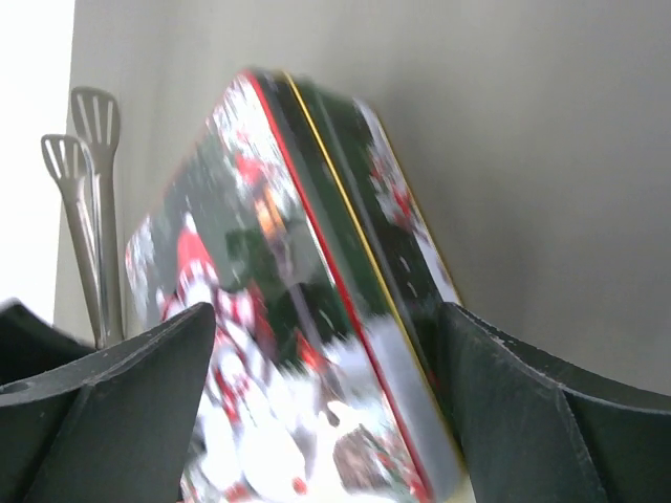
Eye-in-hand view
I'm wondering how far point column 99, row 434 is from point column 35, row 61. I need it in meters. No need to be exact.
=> 0.65 m.
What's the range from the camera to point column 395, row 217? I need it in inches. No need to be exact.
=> 6 in.
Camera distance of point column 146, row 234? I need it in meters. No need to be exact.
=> 0.22 m.
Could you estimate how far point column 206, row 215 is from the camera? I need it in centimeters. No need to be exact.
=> 17 cm.
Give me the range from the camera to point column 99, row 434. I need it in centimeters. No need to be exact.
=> 7 cm.
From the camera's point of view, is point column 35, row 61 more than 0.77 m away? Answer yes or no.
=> No.
